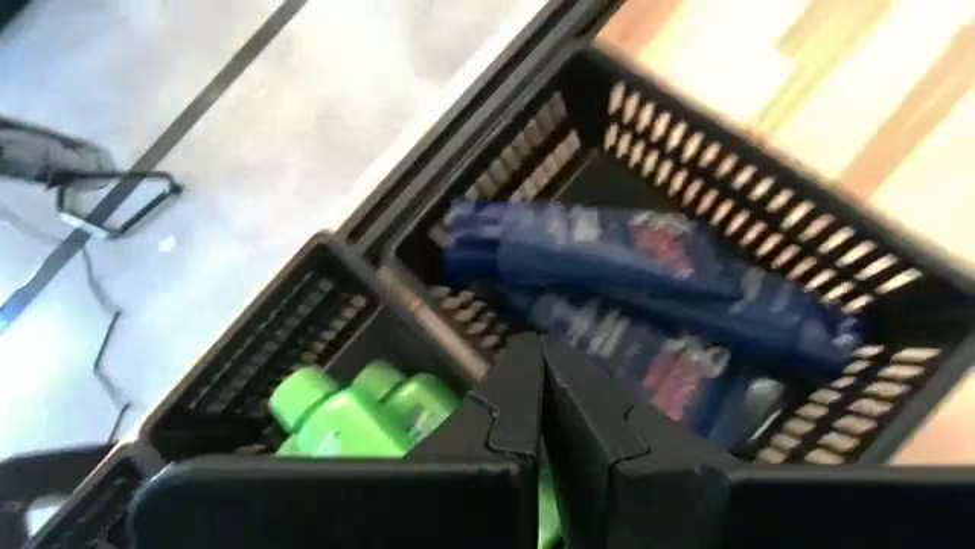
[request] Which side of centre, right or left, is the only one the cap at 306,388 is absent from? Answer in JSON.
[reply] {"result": "right"}
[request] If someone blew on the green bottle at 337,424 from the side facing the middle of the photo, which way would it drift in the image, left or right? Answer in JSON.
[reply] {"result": "left"}
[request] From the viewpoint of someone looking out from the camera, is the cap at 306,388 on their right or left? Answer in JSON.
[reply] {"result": "left"}
